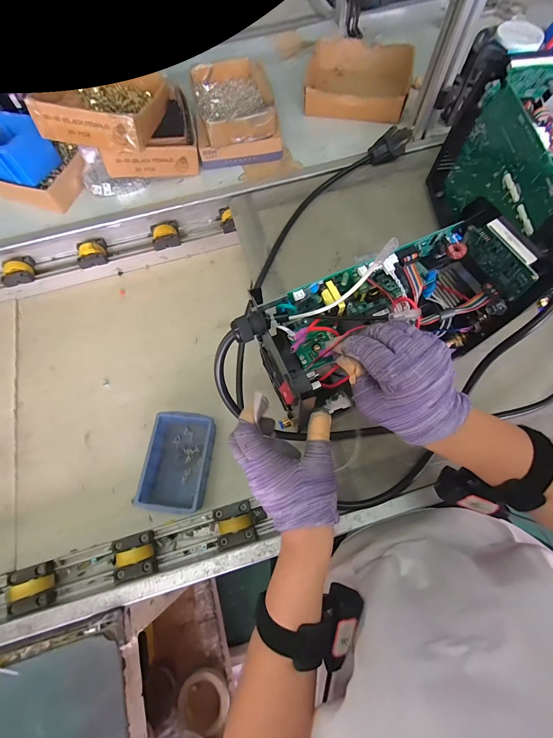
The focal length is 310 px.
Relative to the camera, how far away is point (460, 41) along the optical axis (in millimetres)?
516

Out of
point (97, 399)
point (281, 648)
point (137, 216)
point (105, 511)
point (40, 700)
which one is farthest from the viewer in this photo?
point (137, 216)

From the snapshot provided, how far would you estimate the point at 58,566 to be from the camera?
439 mm

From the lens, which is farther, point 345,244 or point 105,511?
point 345,244

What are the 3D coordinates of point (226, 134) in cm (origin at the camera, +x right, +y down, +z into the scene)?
(-9.5, -44.8, 59.1)

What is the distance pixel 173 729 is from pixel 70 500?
496 millimetres

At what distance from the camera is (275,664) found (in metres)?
0.296

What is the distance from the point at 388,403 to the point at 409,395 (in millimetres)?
21

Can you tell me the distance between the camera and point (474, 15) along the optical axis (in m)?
0.492

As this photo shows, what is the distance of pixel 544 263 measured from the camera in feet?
0.987

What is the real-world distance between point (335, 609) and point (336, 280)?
33.1 cm

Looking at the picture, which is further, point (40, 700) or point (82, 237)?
point (82, 237)

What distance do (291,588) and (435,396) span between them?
0.220 m

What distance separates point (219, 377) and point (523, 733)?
1.048 ft

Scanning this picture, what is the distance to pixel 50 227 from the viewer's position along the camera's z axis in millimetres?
600

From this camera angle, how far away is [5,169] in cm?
56.2

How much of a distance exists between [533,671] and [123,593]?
1.349 feet

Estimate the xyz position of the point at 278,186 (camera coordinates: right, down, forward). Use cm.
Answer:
(0.5, -36.3, 61.5)

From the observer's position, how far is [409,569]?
32.3cm

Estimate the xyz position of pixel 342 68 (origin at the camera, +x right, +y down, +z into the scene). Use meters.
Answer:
(0.158, -0.726, 0.747)

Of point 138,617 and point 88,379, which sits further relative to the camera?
point 88,379

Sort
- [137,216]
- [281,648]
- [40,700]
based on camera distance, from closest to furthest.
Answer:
[281,648] < [40,700] < [137,216]

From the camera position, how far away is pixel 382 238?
1.840ft
